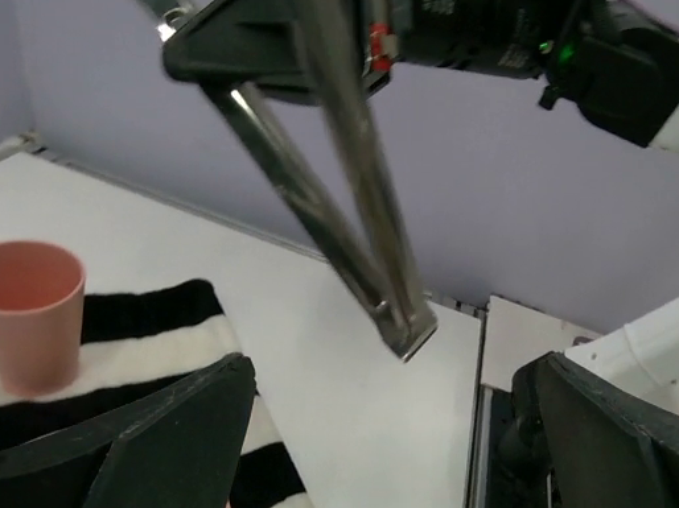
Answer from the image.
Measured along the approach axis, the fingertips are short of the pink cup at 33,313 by 6.3 inches.
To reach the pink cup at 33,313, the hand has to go left.
